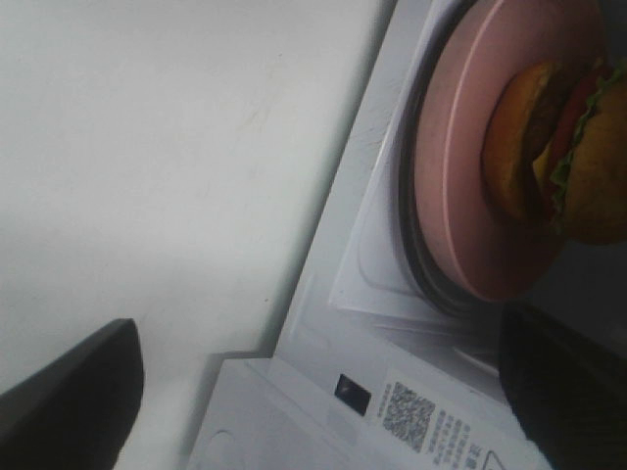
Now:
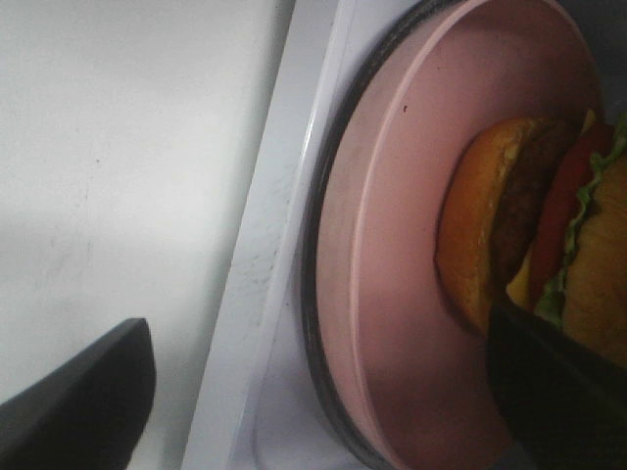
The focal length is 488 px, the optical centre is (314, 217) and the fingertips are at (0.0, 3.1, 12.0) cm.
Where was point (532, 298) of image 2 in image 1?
[548, 171]
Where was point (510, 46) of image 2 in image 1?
[548, 12]
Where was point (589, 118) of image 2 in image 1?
[597, 63]
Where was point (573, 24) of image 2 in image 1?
[593, 0]
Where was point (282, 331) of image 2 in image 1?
[384, 180]
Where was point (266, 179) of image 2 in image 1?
[382, 79]
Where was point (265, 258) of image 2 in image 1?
[378, 130]
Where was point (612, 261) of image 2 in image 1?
[604, 141]
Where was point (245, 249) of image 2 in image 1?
[362, 124]
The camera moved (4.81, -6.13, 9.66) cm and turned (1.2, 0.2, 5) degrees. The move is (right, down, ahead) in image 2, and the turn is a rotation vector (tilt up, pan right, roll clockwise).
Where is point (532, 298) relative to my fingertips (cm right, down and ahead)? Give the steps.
Match in image 1: (548, 171)
Lens distortion: small
Corrected for the turn = (548, 171) rotated by (-1.2, -0.2, -5) degrees = (541, 161)
Disparity in y = 161 - 298 = -137 px
Pixels from centre = 161 - 217 = -56 px
Depth = (focal length · move down - pixels from centre · move ahead) / disparity = (488 · (-6.13) - (-56) · 9.66) / (-137) = (-2991.44 - (-540.96)) / (-137) = -2450.48 / (-137) = 17.9 cm
Right of the camera = (x - centre x) · depth / focal length = (532 - 314) · 17.9 / 488 = 8.0 cm
Down from the camera = (y - centre y) · depth / focal length = (298 - 217) · 17.9 / 488 = 3.0 cm
From the fingertips = (right, down, depth) - fingertips = (8.0, 3.0, 17.9) - (0.0, 3.1, 12.0) = (8.0, -0.1, 5.9) cm
Between the fingers? no
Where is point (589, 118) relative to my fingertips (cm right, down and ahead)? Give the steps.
Match in image 1: (597, 63)
Lens distortion: small
Corrected for the turn = (597, 63) rotated by (-1.2, -0.2, -5) degrees = (579, 51)
Disparity in y = 51 - 118 = -67 px
Pixels from centre = 51 - 217 = -166 px
Depth = (focal length · move down - pixels from centre · move ahead) / disparity = (488 · (-6.13) - (-166) · 9.66) / (-67) = (-2991.44 - (-1603.56)) / (-67) = -1387.88 / (-67) = 20.7 cm
Right of the camera ≈ 11.5 cm
Down from the camera ≈ -4.1 cm
From the fingertips = (right, down, depth) - fingertips = (11.5, -4.1, 20.7) - (0.0, 3.1, 12.0) = (11.5, -7.2, 8.7) cm
Between the fingers? no
